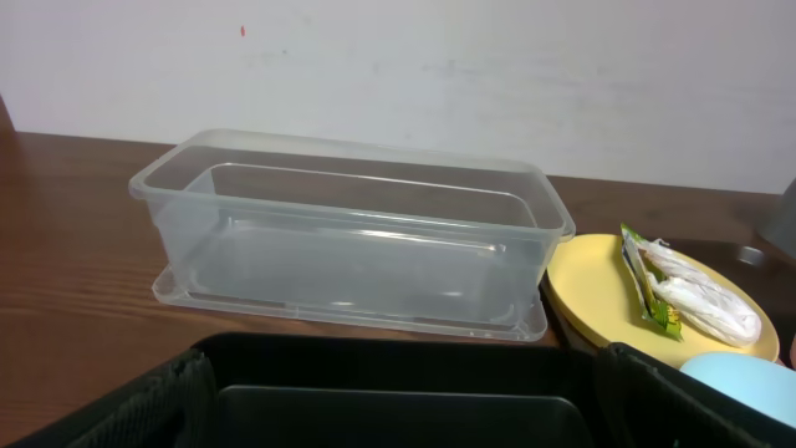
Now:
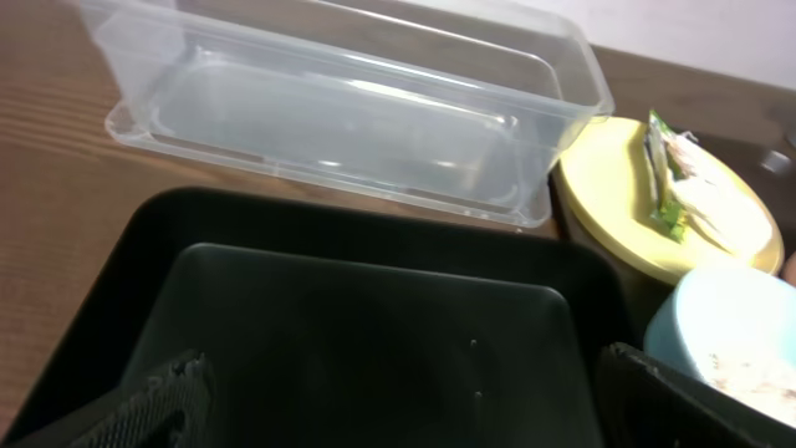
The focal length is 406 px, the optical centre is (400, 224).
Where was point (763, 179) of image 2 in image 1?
[742, 272]
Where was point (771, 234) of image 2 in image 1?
[761, 321]
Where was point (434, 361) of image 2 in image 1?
out of view
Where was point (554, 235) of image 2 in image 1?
[553, 345]
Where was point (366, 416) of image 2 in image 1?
out of view
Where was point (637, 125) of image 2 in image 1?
[612, 238]
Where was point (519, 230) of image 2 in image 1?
[520, 344]
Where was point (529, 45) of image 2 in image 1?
[501, 184]
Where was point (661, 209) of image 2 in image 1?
[650, 310]
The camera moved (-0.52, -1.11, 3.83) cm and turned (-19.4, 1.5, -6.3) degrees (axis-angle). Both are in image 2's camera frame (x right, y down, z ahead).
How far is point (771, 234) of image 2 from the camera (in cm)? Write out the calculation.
Match in image 1: (761, 321)
Lens distortion: small
Without the rotation = (761, 321) rotated by (19.4, -1.5, 6.3) degrees = (725, 217)
Parallax in x = 725 - 771 = -46 px
Pixels from centre = 725 - 400 = 325 px
Depth = (focal length * move right - pixels from centre * move ahead) / parallax = (406 * (-0.52) - 325 * 3.83) / (-46) = (-211.12 - 1244.75) / (-46) = -1455.87 / (-46) = 31.6 cm
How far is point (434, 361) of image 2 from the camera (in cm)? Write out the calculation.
Match in image 1: out of view, so can't triangulate
Depth ~ 22.6 cm
